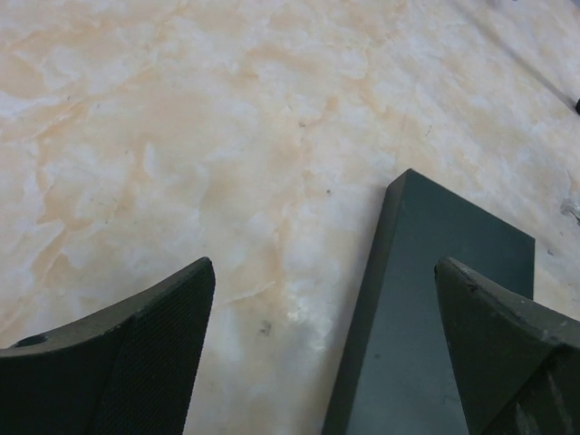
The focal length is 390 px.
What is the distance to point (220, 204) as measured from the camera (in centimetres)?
20.9

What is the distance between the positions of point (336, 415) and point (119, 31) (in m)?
0.234

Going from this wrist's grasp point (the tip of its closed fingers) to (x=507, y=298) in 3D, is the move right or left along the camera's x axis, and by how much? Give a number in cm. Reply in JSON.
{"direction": "right", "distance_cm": 4.3}

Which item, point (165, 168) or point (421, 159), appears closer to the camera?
point (165, 168)

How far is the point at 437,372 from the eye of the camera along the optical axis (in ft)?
0.597

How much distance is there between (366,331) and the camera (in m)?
0.183

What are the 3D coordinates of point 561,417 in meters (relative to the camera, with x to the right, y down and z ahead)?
(0.049, 0.036, 0.065)

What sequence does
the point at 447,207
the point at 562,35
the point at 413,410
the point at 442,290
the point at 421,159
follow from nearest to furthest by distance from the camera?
1. the point at 442,290
2. the point at 413,410
3. the point at 447,207
4. the point at 421,159
5. the point at 562,35

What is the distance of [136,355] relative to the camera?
0.089 m

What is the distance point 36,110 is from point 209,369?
0.487ft

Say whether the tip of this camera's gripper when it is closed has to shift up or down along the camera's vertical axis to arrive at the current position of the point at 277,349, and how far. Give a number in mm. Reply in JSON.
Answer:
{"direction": "down", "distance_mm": 44}

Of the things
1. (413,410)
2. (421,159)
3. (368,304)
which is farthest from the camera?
(421,159)

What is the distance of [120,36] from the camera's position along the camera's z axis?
0.229 metres

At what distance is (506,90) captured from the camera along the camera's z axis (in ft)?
1.103

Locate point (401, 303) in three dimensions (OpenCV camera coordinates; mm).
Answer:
(56, 43, 191)

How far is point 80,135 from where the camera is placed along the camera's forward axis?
0.200 meters

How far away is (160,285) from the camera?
0.118 m

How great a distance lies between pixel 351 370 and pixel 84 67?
8.10 inches

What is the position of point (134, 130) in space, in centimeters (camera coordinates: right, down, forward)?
(-8.0, -4.5, 21.0)

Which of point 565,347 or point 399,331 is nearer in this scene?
point 565,347

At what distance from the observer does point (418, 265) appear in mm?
202

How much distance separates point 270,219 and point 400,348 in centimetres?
9.3

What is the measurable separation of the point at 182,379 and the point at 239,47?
20.8cm

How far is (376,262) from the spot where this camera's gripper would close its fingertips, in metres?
0.069

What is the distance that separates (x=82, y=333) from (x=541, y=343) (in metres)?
0.091

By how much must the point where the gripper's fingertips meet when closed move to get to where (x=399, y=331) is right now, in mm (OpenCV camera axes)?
(39, 35, 36)

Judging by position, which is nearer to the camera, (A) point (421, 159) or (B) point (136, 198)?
(B) point (136, 198)
